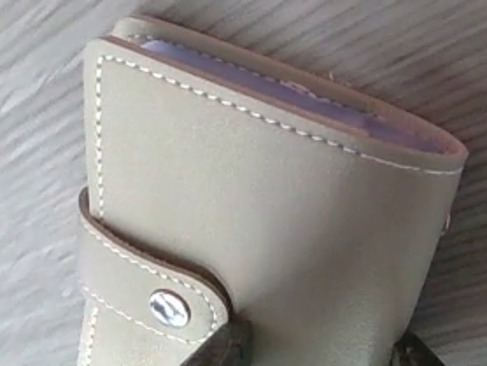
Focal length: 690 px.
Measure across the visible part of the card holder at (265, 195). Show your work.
Physical span ~ 7.4 cm
Edges: (83, 230), (396, 339)
Span in pixels = sqrt((396 - 83)**2 + (339 - 230)**2) = 331 px
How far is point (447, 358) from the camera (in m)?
0.147
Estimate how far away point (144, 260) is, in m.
0.148
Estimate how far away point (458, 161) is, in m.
0.121
